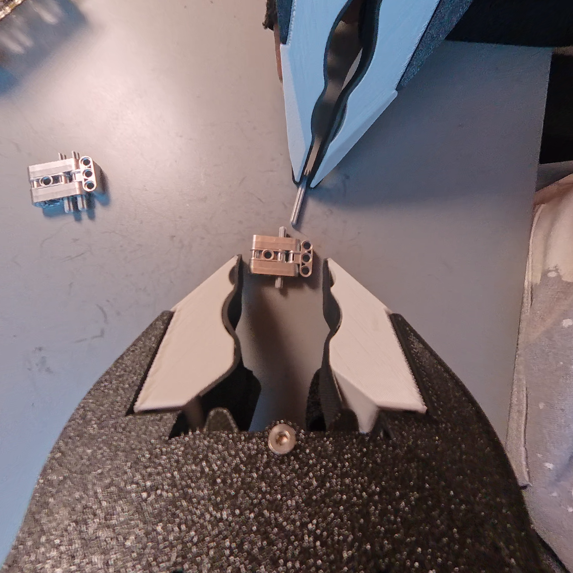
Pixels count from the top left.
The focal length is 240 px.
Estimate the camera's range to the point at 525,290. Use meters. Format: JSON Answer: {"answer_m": 0.160}
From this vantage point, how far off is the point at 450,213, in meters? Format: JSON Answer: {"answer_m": 0.166}
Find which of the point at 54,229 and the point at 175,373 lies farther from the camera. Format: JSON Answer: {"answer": "point at 54,229"}
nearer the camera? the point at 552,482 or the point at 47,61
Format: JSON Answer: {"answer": "point at 552,482"}
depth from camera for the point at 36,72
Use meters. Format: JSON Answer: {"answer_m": 0.163}
